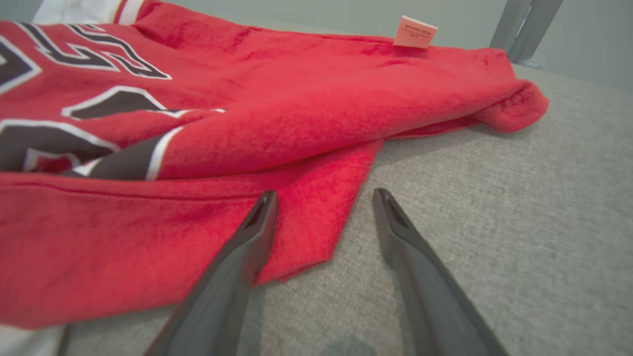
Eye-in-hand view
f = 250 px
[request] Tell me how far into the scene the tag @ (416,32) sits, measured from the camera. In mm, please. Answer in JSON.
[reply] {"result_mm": 171}
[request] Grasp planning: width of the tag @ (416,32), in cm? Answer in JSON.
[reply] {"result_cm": 2.5}
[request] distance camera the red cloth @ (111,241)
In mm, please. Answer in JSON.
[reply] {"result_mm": 78}
